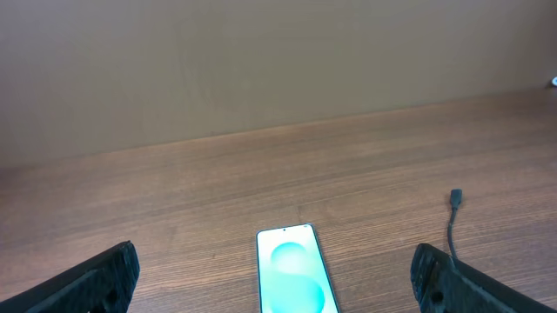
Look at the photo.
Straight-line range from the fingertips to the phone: 204 mm.
